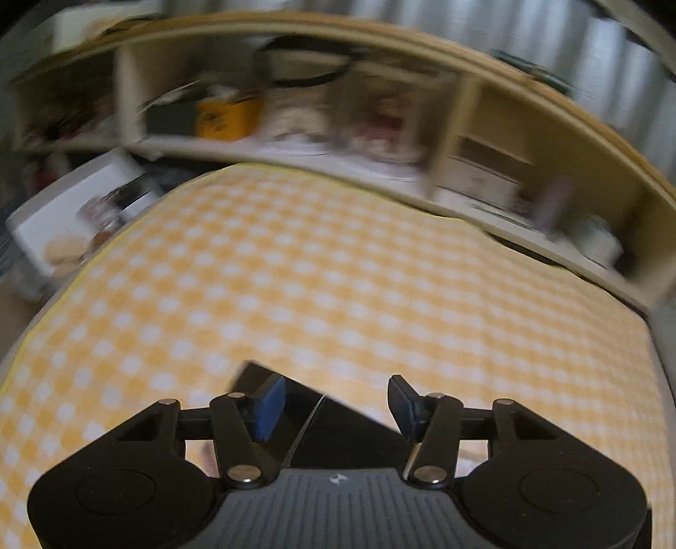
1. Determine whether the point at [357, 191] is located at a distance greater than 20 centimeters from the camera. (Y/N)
Y.
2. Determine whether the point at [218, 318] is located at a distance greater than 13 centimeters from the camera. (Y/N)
Y.
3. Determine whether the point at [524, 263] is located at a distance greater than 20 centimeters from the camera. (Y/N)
Y.
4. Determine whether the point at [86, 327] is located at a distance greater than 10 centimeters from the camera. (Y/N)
Y.
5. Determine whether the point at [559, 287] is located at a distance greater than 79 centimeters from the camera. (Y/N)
N.
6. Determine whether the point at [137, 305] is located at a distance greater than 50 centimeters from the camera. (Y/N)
N.
